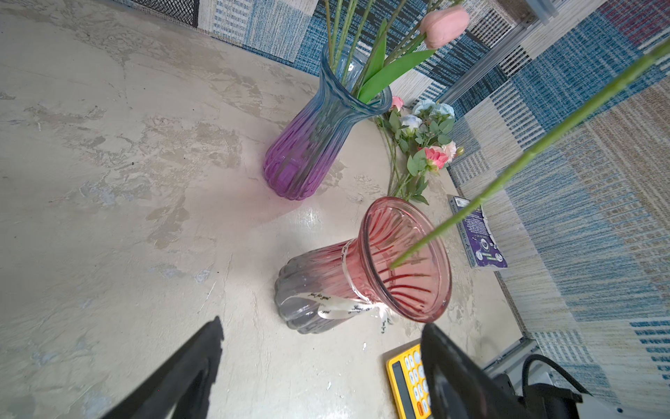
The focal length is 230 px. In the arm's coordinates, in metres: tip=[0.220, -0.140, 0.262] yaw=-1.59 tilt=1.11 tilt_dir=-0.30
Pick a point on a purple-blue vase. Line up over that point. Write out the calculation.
Purple-blue vase: pixel (311, 145)
Going straight down, the gripper lands at: (218, 355)
Offset right in the picture ≈ 0.053 m
Offset up in the picture ≈ 0.231 m
Picture right, in the arm's axes = (cos(yaw), sin(yaw)) = (cos(-1.59), sin(-1.59)) = (-0.019, -1.000)
Picture up, in the arm's axes = (-sin(yaw), cos(yaw)) = (1.000, -0.019)
Move = offset right × picture right + offset up × picture up = 0.053 × (-0.019, -1.000) + 0.231 × (1.000, -0.019) = (0.230, -0.057) m
New position = tip + move = (0.220, -0.140) + (0.230, -0.057) = (0.450, -0.197) m
Length of the move = √(0.230² + (-0.057)²) = 0.237 m
Lined up before the move (within 0.02 m)? 0.237 ≥ 0.02, so no
